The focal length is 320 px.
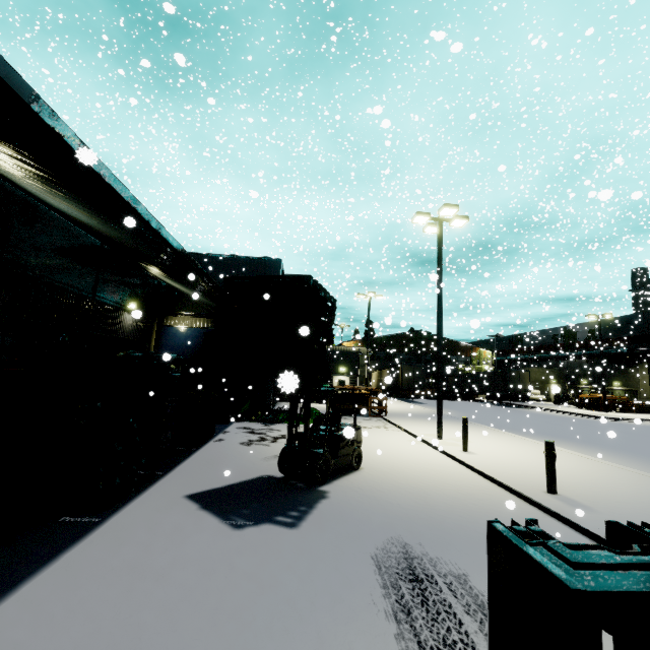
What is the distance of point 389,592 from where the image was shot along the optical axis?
158 inches

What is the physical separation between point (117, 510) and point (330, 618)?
446cm

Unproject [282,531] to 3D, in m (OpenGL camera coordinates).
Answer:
(-0.70, -3.43, -5.39)

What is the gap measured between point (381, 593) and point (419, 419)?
16.4m

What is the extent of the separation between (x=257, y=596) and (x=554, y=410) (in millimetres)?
38290

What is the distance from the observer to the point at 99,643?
121 inches

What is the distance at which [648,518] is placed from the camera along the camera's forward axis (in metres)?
6.39

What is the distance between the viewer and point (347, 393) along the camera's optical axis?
22578mm

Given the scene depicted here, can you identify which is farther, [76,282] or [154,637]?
[76,282]

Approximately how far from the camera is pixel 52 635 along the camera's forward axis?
123 inches

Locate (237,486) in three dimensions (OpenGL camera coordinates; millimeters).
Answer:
(-1982, -3655, -7332)

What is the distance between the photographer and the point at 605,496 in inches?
298

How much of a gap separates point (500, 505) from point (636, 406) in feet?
130

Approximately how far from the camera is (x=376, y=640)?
3.27 metres

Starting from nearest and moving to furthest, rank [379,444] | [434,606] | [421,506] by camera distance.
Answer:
[434,606] → [421,506] → [379,444]

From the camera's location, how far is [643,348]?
35.1m

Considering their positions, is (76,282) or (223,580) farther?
(76,282)

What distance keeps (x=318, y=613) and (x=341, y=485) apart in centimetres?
424

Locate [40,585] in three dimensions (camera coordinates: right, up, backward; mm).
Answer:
(-3340, -3054, -3811)

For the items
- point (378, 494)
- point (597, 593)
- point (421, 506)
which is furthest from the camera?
point (378, 494)

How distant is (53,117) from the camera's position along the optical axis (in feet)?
12.8

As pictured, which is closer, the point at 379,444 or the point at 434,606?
the point at 434,606

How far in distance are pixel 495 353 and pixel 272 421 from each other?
45992 millimetres
